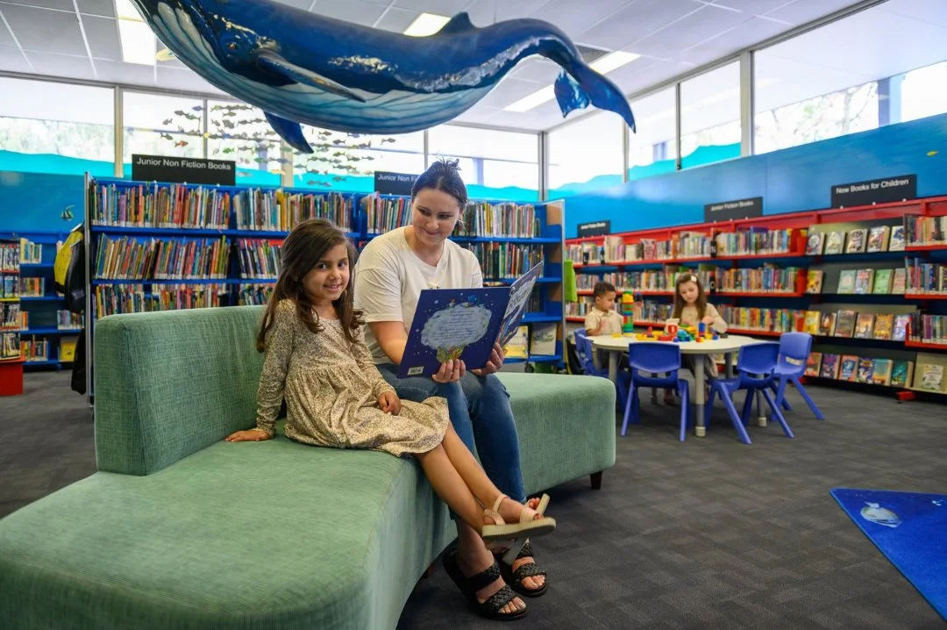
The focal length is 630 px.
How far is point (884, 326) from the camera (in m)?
5.504
